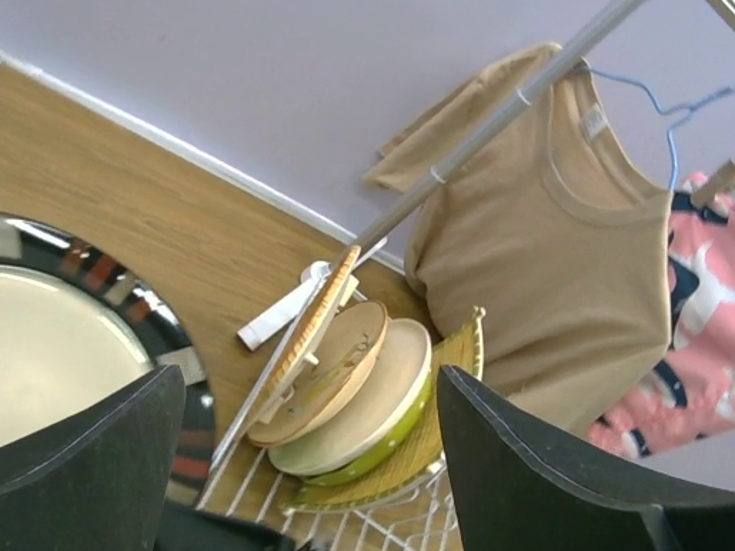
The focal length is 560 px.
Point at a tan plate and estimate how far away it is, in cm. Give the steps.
Pixel: (348, 351)
Edge pixels: (279, 443), (383, 305)
Size in pixels = √((383 − 279)² + (443 − 305)²) = 173 px
Real size ≈ 17.1 cm
Distance from the camera = focal length × real size ÷ size in pixels = 560 × 17.1 ÷ 173 = 55.4 cm
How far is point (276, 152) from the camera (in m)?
0.829
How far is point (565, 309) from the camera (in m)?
0.607
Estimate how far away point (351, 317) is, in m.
0.614
